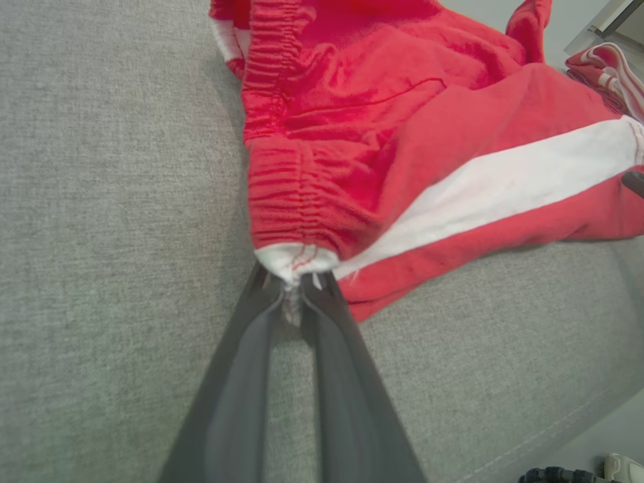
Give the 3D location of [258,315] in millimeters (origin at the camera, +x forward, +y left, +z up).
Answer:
(73, 14, -17)

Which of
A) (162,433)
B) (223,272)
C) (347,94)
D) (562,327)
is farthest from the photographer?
(562,327)

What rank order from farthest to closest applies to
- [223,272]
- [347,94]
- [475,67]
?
[475,67] → [347,94] → [223,272]

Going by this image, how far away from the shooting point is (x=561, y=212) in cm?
19.5

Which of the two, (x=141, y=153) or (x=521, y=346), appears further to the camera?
(x=521, y=346)

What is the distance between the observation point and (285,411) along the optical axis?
0.108 m

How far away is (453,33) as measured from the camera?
22.0 cm

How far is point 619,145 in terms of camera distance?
0.233 m

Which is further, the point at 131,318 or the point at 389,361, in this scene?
the point at 389,361

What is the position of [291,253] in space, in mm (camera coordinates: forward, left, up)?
(88, 8, -3)

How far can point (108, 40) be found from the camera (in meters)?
0.137

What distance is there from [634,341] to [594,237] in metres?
0.066

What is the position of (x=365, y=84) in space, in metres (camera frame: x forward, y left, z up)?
(0.158, -0.021, 0.075)

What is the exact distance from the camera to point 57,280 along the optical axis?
0.296 ft

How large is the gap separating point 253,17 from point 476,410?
184mm

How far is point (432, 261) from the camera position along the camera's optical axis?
0.150 metres

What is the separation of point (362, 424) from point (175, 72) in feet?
0.523

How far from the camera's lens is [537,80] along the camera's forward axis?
0.209 meters

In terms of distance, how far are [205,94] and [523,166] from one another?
0.171 meters

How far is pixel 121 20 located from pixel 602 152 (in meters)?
0.295

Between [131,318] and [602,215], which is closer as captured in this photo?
[131,318]

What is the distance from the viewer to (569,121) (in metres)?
0.219

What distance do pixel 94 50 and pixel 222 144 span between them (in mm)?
74
